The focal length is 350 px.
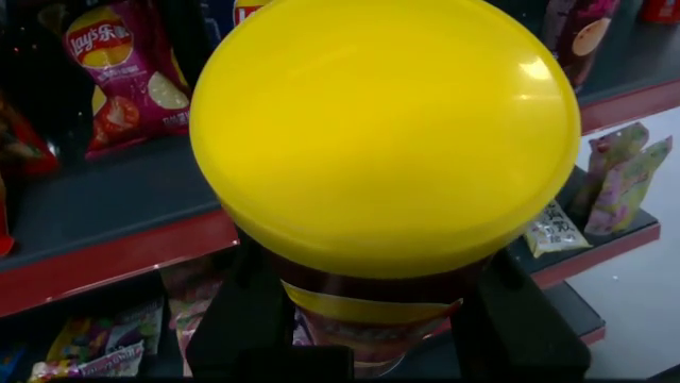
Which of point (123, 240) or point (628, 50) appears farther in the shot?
point (628, 50)

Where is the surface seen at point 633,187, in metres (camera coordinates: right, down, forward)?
(0.634, -0.017, 0.747)

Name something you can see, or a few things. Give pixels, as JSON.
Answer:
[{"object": "yellow-lidded can", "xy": [384, 127]}]

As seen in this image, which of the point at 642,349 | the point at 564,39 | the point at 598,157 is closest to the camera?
the point at 564,39

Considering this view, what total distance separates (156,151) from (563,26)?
515 millimetres

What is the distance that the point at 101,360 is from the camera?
2.124ft

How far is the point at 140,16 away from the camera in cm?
45.0

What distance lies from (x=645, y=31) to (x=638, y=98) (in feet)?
0.791

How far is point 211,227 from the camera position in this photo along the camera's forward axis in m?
0.345

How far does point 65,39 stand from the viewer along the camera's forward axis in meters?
0.427

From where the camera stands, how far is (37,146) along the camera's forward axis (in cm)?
44.8

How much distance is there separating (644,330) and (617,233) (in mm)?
503

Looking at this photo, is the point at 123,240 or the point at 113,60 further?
the point at 113,60

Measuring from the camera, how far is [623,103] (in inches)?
17.36

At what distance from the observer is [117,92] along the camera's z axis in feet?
1.412

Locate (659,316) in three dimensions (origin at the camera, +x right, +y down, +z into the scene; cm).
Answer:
(100.9, 38.0, 109.8)

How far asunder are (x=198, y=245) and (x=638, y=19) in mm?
821

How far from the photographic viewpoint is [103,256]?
0.332 metres
